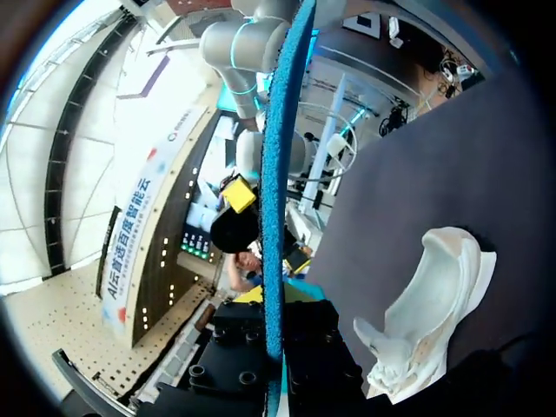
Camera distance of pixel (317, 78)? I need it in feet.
approx. 8.9 ft
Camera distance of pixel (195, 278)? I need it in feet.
approx. 24.1 ft
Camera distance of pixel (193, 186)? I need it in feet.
approx. 21.7 ft
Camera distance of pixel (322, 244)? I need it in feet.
approx. 3.1 ft
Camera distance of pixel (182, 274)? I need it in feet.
approx. 22.6 ft
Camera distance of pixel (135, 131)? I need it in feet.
approx. 14.0 ft
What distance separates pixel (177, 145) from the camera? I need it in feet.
approx. 18.8 ft
